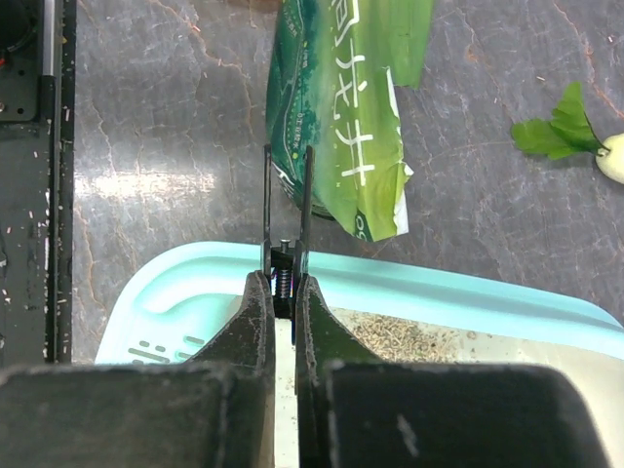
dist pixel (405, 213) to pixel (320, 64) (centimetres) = 12.4
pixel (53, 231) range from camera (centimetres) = 40.7
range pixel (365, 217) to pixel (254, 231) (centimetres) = 19.2
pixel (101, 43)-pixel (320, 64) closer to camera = pixel (320, 64)
